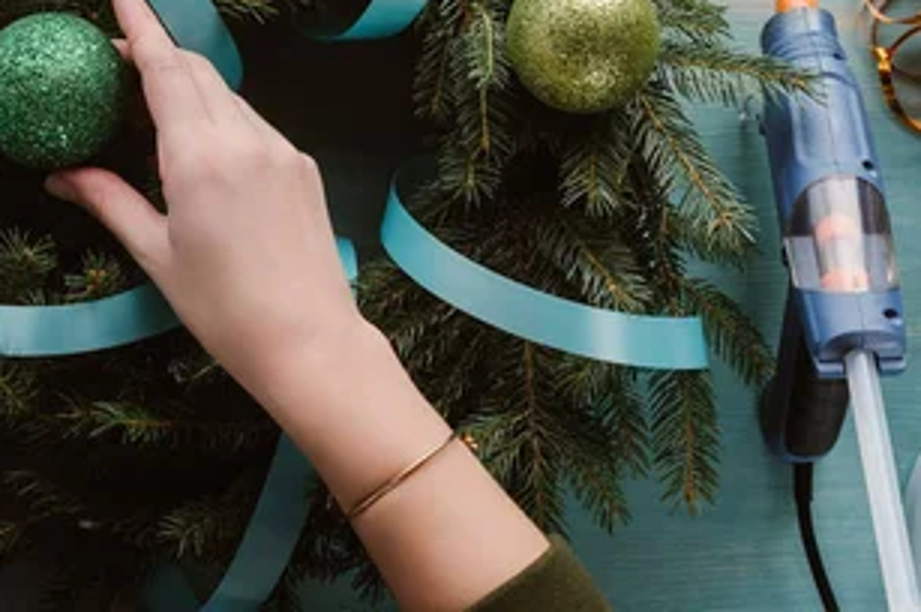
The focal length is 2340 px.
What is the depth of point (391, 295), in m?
0.955
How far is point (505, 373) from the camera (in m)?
0.953
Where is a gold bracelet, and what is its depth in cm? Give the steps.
Location: (400, 478)
Opposite edges: (346, 517), (454, 436)
Apparent size = sqrt((454 - 346)^2 + (517 - 436)^2) = 135 px
Real size: about 5.0 cm
Depth = focal length * real size / apparent size = 2340 * 5.0 / 135 = 86.7 cm
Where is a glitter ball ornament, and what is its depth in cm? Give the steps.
Location: (49, 91)
Opposite edges: (34, 169), (64, 13)
Apparent size = sqrt((64 - 34)^2 + (169 - 13)^2) = 159 px
Real size: about 6.0 cm
Depth = focal length * real size / apparent size = 2340 * 6.0 / 159 = 88.3 cm
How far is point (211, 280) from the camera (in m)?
0.876
